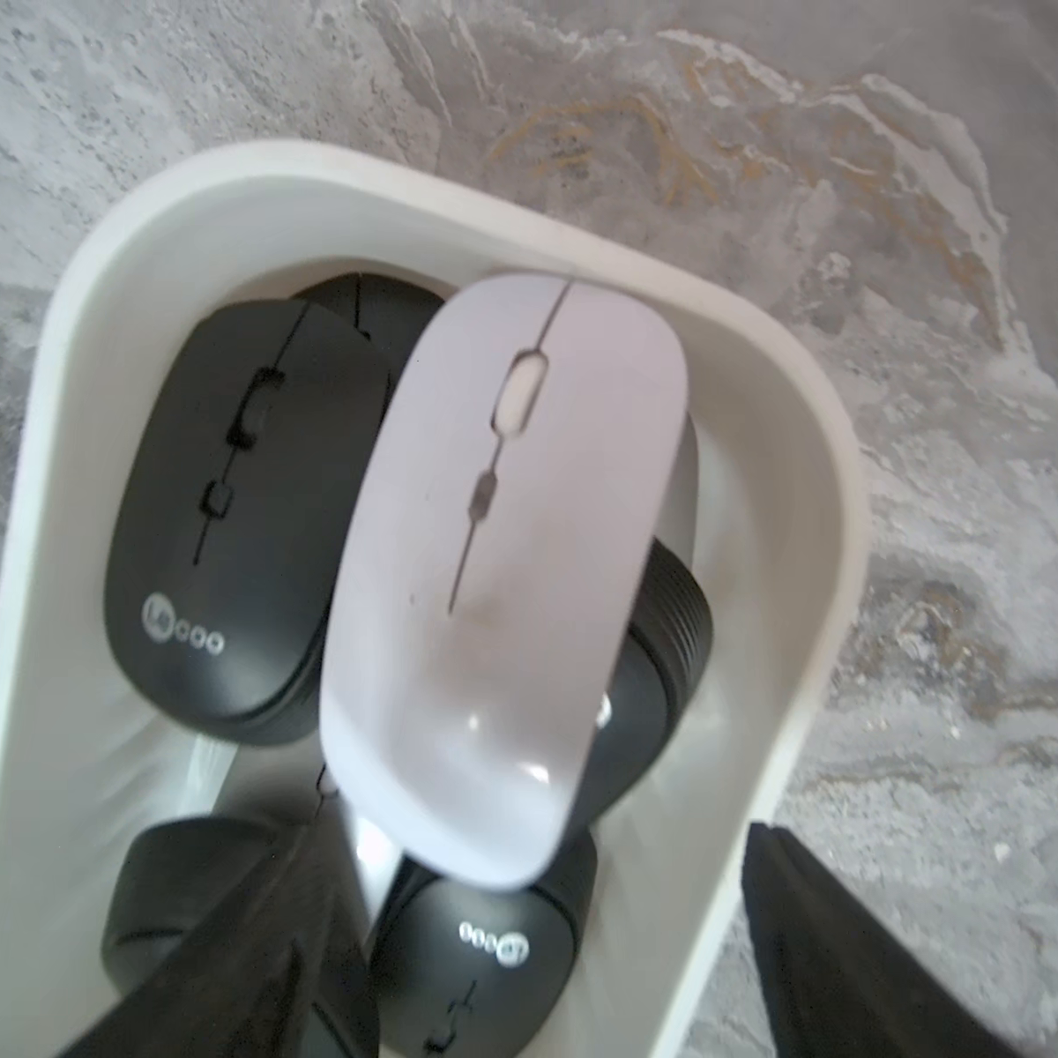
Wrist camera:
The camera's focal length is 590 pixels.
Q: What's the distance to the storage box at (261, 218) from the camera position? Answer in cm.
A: Roughly 11.6cm.
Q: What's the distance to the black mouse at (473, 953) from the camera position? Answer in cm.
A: Roughly 17.3cm.
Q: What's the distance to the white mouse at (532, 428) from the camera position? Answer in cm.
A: Roughly 10.4cm.
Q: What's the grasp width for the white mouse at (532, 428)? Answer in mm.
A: Roughly 53mm.
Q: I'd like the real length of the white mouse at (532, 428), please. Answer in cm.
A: Roughly 10.4cm.
